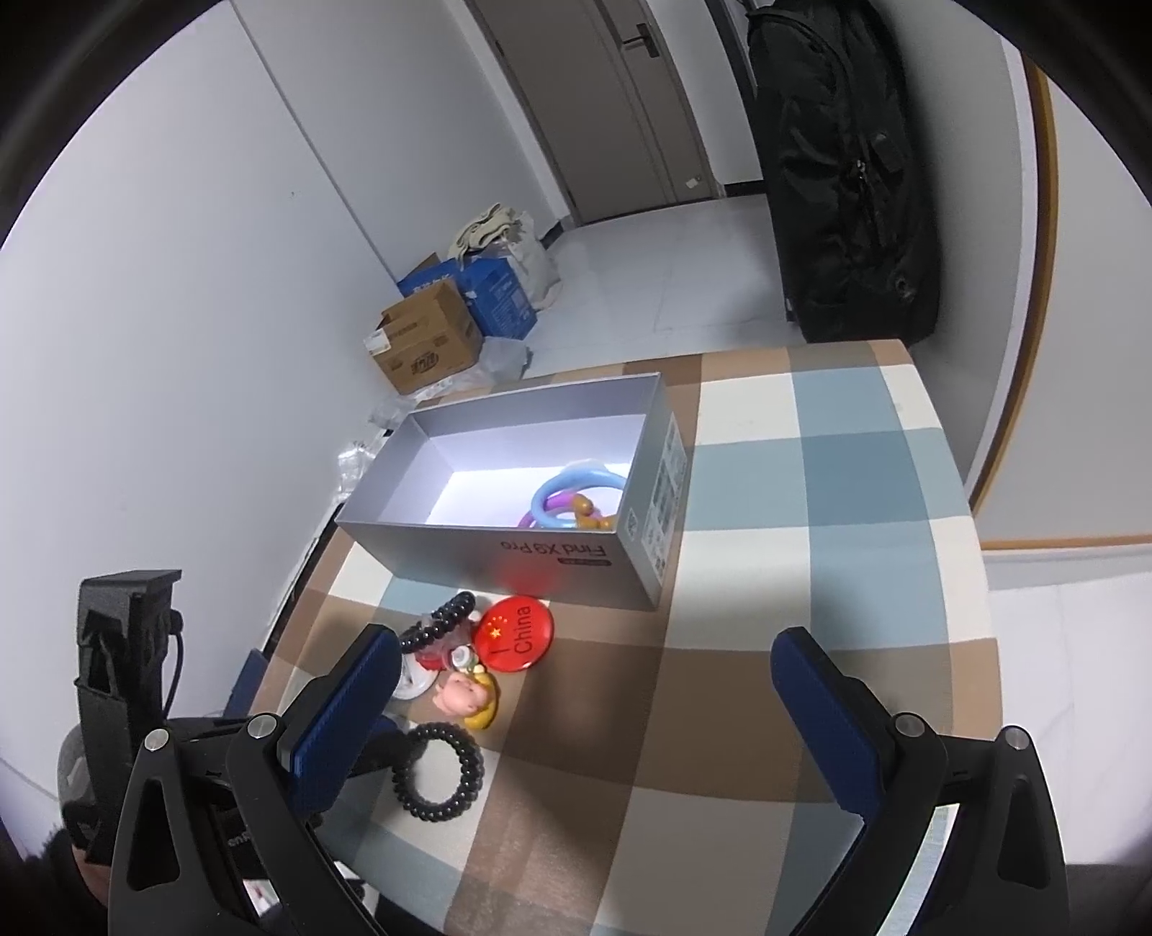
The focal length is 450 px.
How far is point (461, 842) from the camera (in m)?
0.15
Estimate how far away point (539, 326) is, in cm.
145.1
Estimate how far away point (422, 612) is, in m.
0.25
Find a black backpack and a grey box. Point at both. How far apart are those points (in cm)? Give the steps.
Black backpack: at (849, 199), depth ≈ 27.8 cm
Grey box: at (438, 505), depth ≈ 30.9 cm
Offset in the image plane ≈ 43.8 cm
Depth offset = 30.9 − 27.8 = 3.1 cm
Straight-line distance = √(offset in the image plane² + depth offset²) = √(43.8² + 3.1²) = 43.9 cm
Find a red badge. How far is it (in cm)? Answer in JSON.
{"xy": [513, 635], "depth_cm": 21.2}
